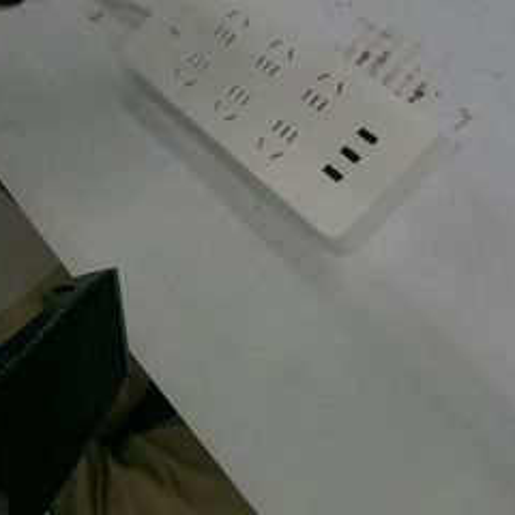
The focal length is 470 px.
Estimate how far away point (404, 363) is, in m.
0.247
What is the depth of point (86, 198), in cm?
33.3
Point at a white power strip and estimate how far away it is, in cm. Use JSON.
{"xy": [331, 142], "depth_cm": 26.1}
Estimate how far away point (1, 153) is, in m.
0.367
